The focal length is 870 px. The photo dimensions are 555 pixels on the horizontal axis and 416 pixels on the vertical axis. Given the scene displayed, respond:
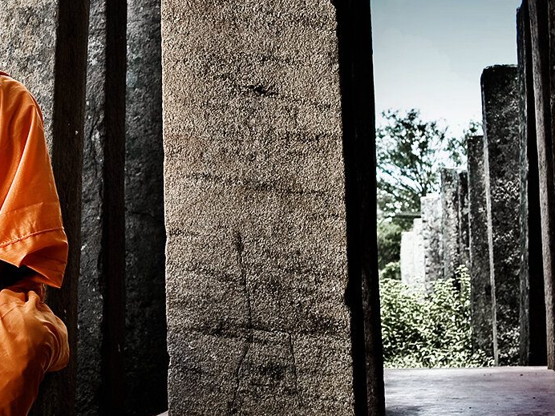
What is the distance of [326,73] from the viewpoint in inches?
103

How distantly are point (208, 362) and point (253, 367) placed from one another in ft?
0.44

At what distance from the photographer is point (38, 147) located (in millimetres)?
2661

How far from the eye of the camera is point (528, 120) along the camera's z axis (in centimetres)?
843

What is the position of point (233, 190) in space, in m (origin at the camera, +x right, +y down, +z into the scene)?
(-0.13, -0.06, 2.64)

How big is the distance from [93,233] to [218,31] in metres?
3.39

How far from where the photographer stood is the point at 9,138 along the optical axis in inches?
104

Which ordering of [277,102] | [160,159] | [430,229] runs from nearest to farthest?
[277,102] < [160,159] < [430,229]

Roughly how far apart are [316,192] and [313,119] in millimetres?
221

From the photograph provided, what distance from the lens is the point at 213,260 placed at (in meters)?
2.64

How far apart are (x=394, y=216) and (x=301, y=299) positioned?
66.7 feet

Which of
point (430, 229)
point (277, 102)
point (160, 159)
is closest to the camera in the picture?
point (277, 102)

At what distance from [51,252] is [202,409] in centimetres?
65

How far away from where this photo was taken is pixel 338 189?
2.61 m

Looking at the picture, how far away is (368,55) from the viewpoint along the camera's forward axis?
6.02 m

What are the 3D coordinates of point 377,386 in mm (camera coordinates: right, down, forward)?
(606, 1076, 5501)

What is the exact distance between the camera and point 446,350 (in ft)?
43.0

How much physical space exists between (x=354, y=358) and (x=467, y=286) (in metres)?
12.0

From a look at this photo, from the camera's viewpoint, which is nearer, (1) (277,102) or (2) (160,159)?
(1) (277,102)

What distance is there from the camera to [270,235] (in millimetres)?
2618

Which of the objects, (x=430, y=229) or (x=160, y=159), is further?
(x=430, y=229)

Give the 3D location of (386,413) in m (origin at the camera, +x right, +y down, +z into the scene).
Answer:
(0.67, 1.26, 5.58)
